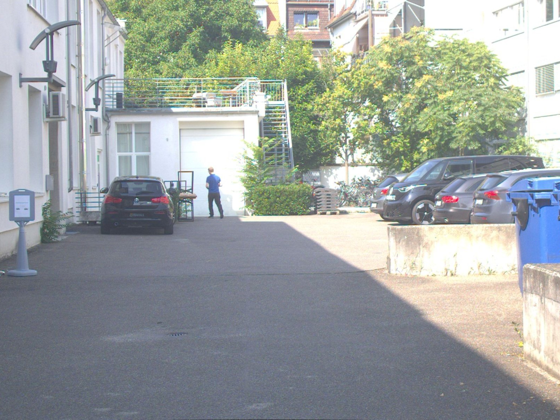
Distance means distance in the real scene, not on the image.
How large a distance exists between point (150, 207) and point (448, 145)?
82.0 feet

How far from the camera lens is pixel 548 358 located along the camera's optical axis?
8.58m

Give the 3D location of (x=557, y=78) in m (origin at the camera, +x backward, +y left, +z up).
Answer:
(-50.37, -11.62, 5.48)

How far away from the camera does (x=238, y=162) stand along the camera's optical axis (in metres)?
45.5

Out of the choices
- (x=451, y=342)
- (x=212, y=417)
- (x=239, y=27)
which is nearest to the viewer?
(x=212, y=417)

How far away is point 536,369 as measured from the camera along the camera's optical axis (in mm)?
8920

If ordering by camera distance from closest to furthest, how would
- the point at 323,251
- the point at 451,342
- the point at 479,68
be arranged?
1. the point at 451,342
2. the point at 323,251
3. the point at 479,68

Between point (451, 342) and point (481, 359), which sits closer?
point (481, 359)

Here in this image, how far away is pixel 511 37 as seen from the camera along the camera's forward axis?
2168 inches

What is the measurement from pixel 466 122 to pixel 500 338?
3927 cm

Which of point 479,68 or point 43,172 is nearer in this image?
point 43,172

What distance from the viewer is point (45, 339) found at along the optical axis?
11.6 m

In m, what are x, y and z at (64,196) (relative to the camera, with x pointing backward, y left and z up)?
(-27.75, 5.00, 0.31)

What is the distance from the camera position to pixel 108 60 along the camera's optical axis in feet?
142

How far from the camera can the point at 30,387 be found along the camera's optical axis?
8731mm

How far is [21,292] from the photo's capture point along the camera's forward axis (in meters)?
15.5

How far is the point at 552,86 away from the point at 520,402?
4505cm

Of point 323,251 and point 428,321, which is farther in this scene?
point 323,251

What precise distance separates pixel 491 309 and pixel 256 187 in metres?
32.8

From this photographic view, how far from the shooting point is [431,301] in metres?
13.7

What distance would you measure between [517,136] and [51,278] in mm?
34314

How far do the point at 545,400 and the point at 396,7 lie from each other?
214ft

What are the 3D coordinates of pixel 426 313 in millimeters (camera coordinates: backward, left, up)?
(-12656, -1541, -1081)
